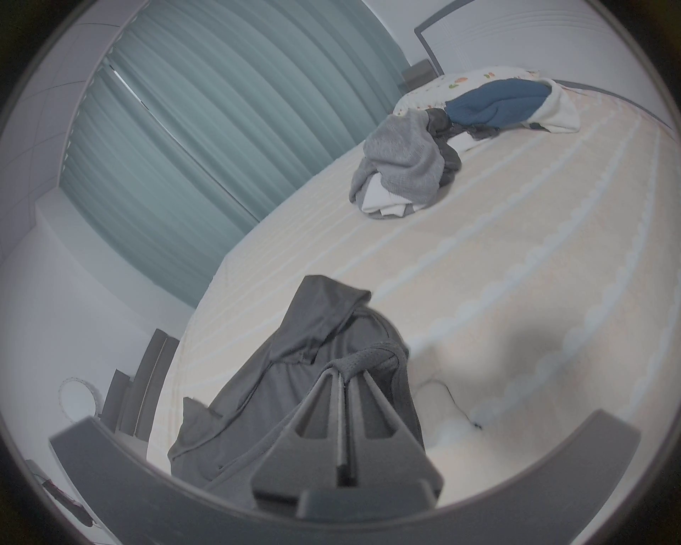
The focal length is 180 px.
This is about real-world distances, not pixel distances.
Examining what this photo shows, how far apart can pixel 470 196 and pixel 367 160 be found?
9.04 inches

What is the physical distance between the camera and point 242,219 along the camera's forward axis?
1435 millimetres

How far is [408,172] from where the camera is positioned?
23.0 cm

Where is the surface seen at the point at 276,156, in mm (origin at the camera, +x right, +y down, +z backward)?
(-465, -860, -1170)

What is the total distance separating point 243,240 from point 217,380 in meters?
1.052

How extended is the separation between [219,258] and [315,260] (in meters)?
1.728

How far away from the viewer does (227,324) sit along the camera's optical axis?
1.451 feet

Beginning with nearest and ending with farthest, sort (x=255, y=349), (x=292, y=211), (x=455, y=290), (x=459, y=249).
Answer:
(x=455, y=290)
(x=459, y=249)
(x=255, y=349)
(x=292, y=211)

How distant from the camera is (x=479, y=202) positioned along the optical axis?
0.196 metres

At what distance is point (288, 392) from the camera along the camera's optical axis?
19.3 cm

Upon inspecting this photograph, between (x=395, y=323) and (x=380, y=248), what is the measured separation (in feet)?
0.393

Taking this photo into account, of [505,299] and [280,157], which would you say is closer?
[505,299]

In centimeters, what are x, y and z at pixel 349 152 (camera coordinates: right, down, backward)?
(5.4, -66.3, -89.6)

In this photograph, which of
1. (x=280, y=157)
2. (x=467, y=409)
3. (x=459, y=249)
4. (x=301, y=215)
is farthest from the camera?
(x=280, y=157)

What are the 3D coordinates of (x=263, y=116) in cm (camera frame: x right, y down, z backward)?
(-53.2, -108.9, -97.2)

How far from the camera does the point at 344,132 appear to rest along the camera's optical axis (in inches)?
44.15

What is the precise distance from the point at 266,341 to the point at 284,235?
40.2cm

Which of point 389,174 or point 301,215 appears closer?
point 389,174

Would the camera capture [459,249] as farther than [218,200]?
No

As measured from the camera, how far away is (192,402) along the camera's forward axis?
293 millimetres

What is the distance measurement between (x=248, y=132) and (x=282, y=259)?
1.222m

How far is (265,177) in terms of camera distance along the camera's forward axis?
1.254 metres

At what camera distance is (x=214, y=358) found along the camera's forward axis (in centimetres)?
37.2
